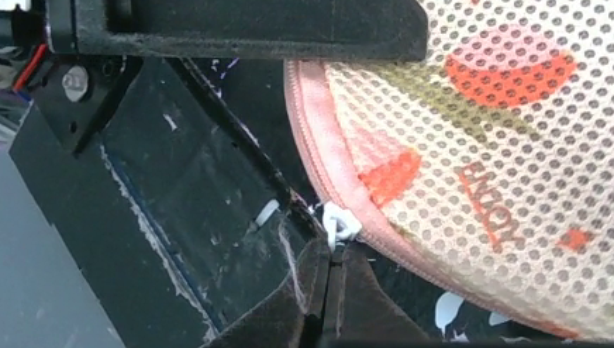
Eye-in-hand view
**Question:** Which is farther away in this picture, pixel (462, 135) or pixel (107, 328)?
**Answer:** pixel (107, 328)

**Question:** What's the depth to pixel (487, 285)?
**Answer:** 134 mm

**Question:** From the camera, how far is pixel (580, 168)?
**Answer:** 127 mm

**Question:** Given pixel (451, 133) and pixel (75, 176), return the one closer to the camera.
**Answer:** pixel (451, 133)

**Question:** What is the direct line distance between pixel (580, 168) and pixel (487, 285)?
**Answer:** 33 mm

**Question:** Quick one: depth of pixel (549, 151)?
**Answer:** 130 mm

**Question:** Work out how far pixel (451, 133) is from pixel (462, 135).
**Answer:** 3 mm

